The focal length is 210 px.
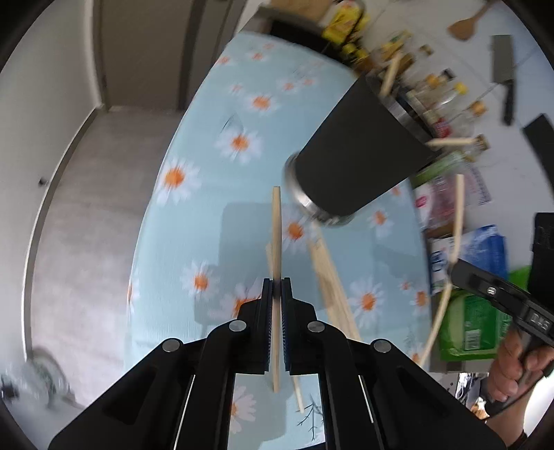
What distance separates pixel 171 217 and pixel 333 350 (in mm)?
191

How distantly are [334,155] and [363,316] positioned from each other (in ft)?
0.635

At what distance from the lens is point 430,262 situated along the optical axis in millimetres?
332

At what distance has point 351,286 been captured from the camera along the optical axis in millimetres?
248

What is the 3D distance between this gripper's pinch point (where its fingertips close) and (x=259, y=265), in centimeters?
8.6

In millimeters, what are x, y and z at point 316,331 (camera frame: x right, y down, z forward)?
(15, 38, 75)

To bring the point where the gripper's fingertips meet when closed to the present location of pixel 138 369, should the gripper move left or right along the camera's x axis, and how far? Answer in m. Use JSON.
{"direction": "left", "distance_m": 0.046}

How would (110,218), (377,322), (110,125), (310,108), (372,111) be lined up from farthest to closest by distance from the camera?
(110,125) > (110,218) > (310,108) > (377,322) > (372,111)

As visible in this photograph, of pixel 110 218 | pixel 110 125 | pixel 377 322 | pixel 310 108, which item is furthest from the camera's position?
pixel 110 125

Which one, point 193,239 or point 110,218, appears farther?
point 110,218

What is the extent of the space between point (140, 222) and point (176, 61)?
968 millimetres

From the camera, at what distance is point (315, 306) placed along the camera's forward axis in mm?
222

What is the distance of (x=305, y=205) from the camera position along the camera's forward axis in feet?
0.832

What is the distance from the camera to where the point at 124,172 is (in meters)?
1.008

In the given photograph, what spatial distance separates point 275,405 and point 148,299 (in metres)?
0.164

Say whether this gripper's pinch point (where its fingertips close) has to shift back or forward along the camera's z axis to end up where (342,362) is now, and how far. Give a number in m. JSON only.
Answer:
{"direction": "back", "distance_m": 0.072}

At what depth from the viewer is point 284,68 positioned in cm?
38.4

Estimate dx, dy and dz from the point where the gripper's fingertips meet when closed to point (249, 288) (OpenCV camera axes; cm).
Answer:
(-2.8, 2.0, 7.3)

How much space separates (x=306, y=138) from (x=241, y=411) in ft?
1.204

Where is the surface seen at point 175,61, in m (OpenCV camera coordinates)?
(-0.604, -1.003, 0.849)

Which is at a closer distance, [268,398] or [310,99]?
[268,398]

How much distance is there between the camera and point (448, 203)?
0.300 metres

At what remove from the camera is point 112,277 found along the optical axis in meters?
0.823

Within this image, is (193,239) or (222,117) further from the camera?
(222,117)

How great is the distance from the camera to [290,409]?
168 mm

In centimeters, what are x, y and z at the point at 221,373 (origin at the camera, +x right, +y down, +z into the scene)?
(-1.8, 4.4, 5.3)

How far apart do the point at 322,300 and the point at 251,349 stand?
0.172 m
